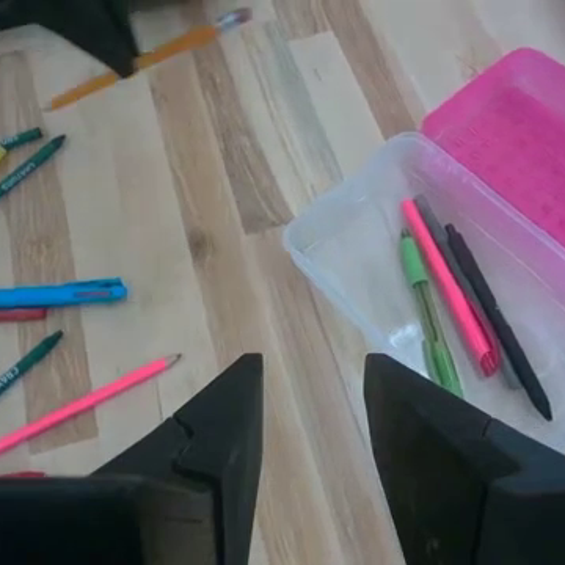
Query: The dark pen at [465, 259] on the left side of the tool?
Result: No
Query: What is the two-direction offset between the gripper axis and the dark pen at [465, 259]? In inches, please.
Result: Right 5.1 in and down 2.0 in
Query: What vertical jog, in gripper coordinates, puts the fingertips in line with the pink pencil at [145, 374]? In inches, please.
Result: Down 4.8 in
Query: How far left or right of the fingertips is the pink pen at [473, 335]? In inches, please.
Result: Right 4.9 in
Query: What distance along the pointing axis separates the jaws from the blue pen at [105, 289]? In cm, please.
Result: 24.4 cm
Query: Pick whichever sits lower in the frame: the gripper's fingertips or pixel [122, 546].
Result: Pixel [122, 546]
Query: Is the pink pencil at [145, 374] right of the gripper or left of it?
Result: Left
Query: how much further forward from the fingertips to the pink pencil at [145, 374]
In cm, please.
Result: 20.6 cm
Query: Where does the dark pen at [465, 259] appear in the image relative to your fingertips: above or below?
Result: Above
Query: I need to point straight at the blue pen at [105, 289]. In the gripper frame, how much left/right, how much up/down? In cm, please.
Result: Left 12.5 cm and down 7.4 cm
